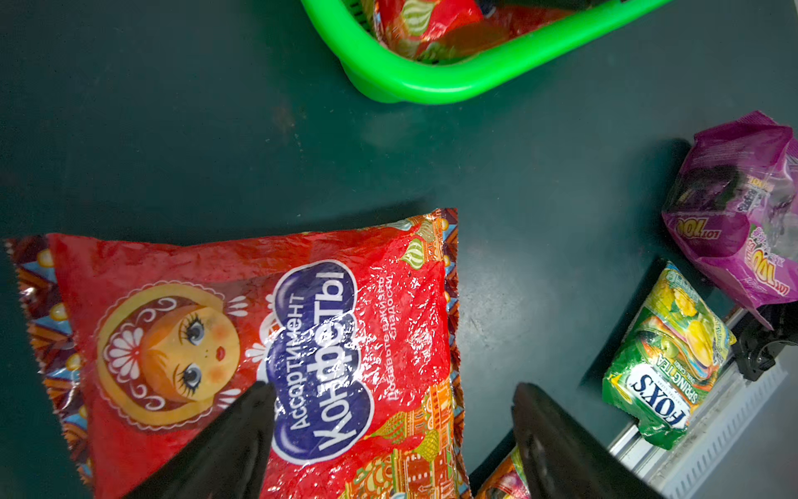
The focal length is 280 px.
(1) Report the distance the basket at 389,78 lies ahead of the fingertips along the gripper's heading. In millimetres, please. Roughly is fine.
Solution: 87 mm.
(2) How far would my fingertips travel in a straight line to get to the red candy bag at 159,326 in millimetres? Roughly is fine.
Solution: 130 mm.
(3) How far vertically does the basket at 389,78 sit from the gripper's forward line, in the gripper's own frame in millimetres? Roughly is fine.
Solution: Up 93 mm.
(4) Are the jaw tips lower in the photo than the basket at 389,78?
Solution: Yes.
